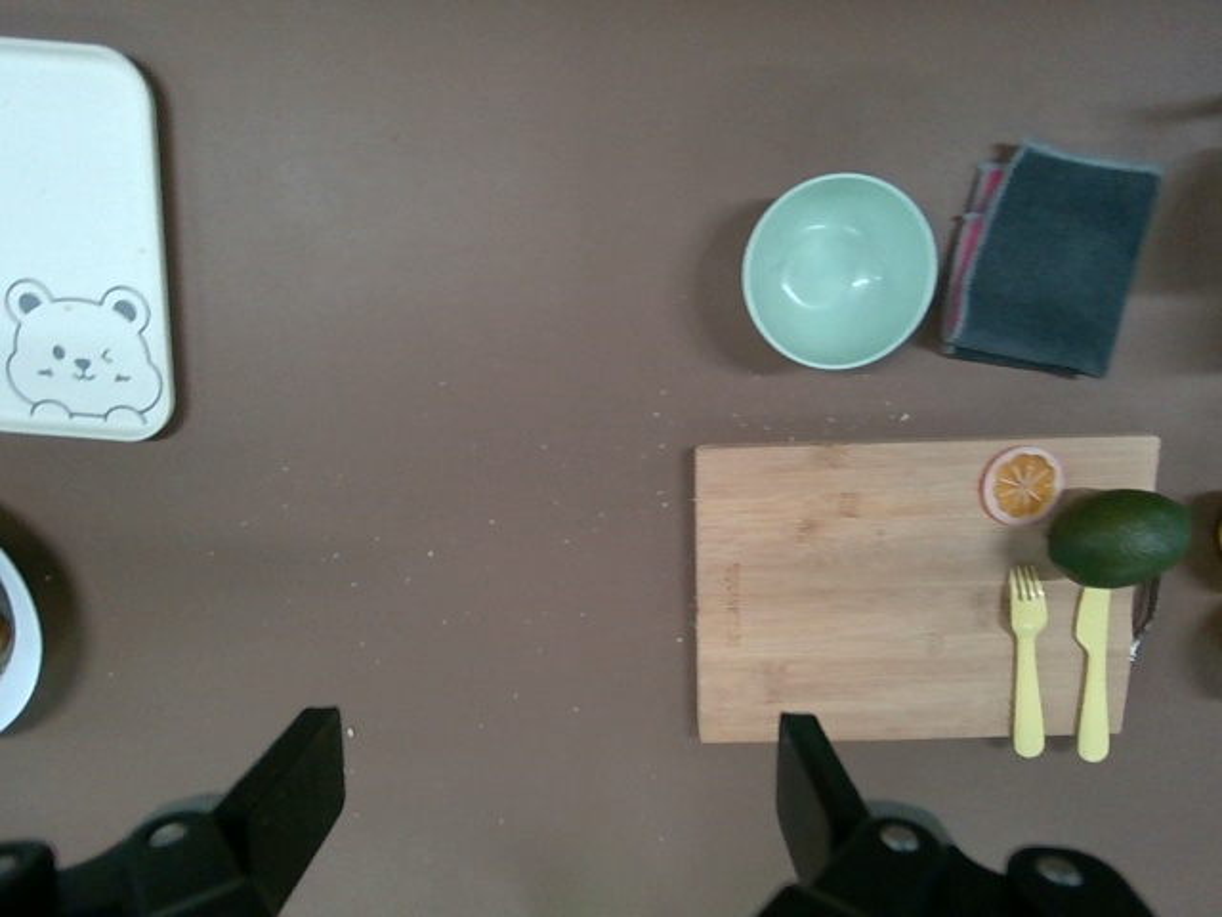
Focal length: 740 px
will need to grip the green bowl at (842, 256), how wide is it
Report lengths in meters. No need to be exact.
0.12 meters
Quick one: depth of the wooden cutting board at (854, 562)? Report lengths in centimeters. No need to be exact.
54 centimeters
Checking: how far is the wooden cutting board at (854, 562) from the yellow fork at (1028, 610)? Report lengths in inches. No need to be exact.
5 inches
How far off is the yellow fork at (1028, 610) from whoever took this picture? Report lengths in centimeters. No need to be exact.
53 centimeters
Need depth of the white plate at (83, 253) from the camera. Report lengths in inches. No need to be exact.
21 inches
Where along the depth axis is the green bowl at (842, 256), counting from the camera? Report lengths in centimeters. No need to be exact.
49 centimeters
